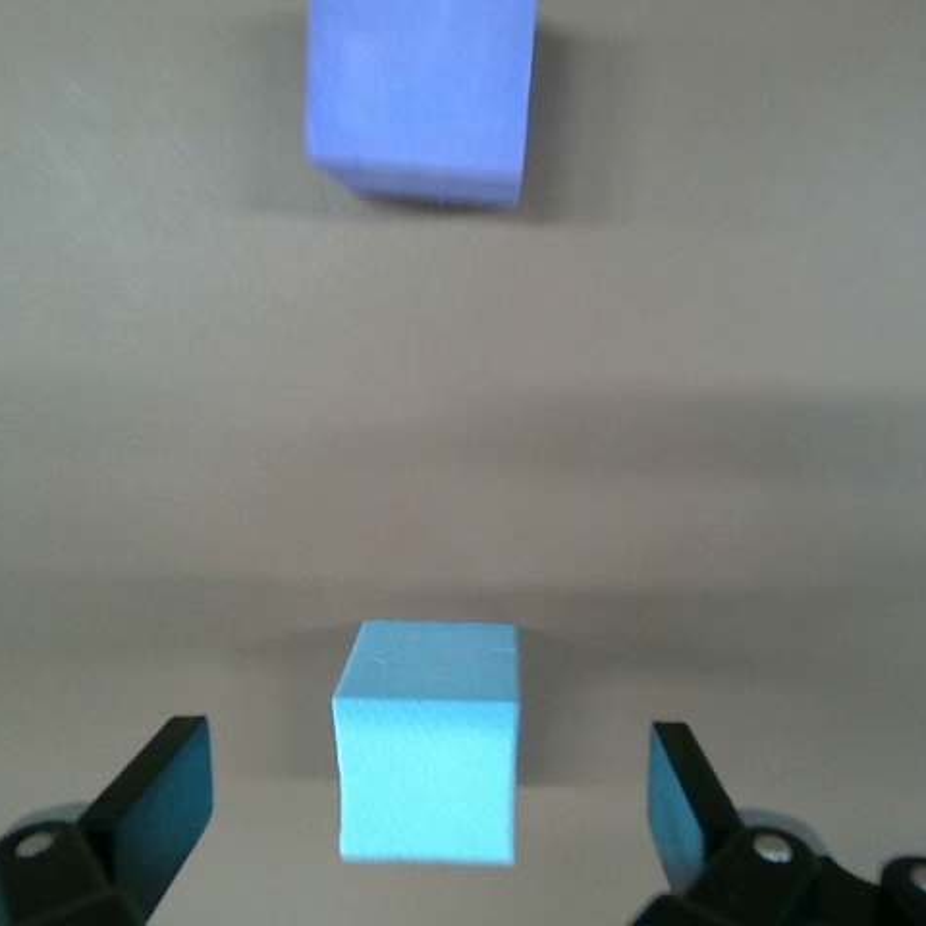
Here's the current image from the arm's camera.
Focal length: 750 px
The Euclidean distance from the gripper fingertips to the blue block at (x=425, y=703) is 3 in.
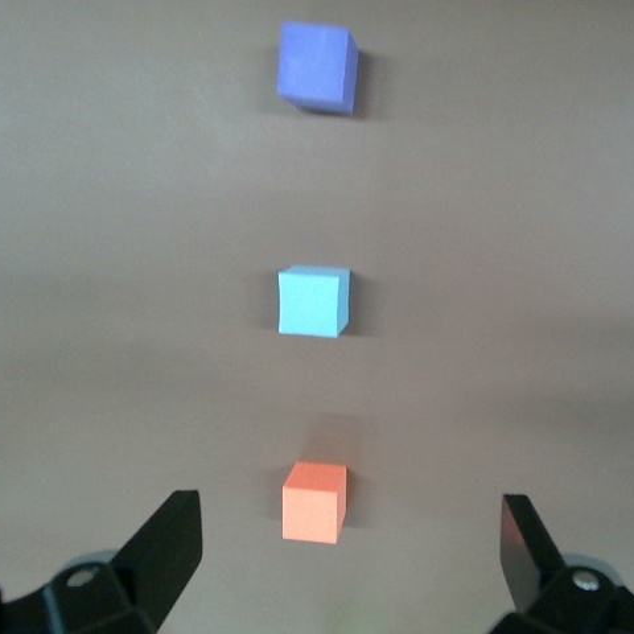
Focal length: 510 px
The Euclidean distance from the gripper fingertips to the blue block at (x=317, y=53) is 16 in.
